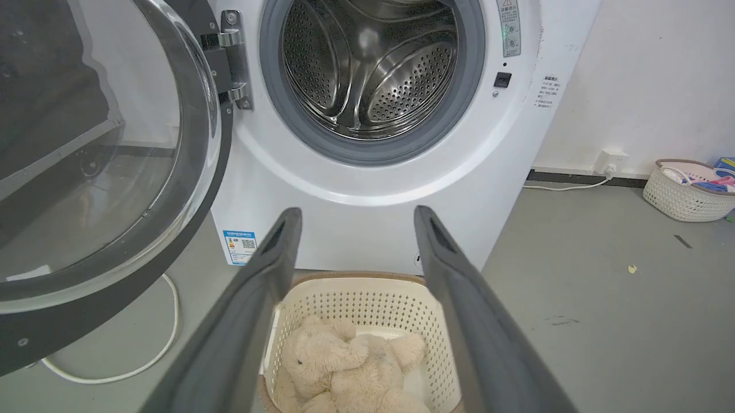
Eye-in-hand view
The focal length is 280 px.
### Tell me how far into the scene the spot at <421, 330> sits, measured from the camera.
21 inches, roughly.

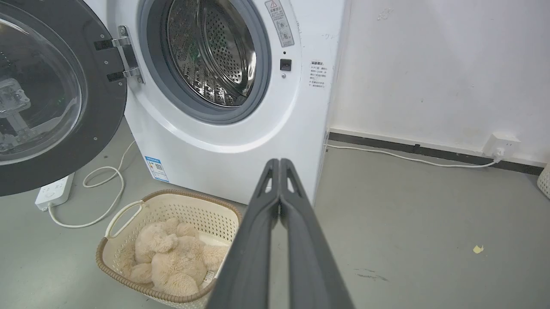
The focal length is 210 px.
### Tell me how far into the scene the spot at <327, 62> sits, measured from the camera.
15 inches, roughly.

